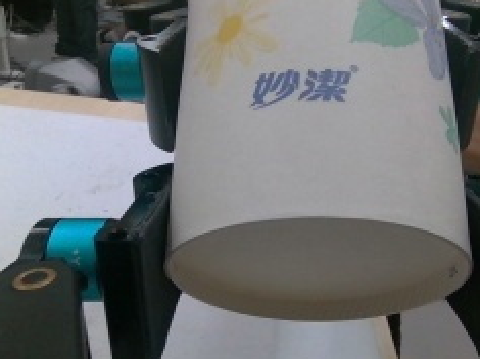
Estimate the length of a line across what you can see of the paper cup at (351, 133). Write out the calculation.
Real span ≈ 5.0 cm
Edge pixels: (178, 133), (454, 133)
Span in pixels = 454 − 178 = 276 px
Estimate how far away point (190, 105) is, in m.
0.084
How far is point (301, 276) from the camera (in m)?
0.084
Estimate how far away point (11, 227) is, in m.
0.312
